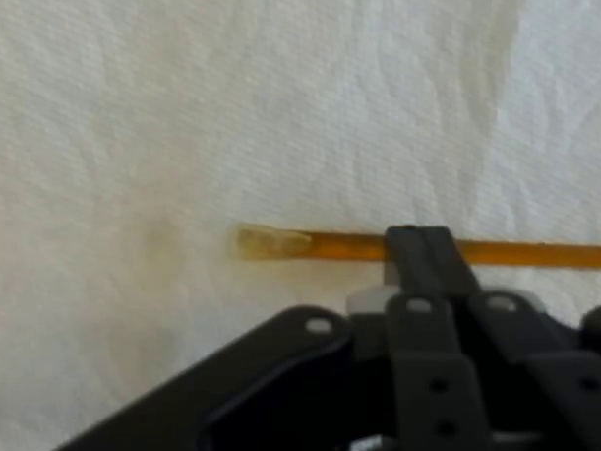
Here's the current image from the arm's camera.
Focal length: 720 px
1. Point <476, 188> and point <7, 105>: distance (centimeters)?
10.7 centimeters
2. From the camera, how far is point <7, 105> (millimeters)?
153 millimeters
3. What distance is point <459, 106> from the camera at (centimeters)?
16.2 centimeters
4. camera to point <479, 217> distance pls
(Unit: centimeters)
17.2 centimeters
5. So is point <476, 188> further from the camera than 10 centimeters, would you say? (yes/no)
Yes
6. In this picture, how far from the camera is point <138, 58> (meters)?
0.152 meters
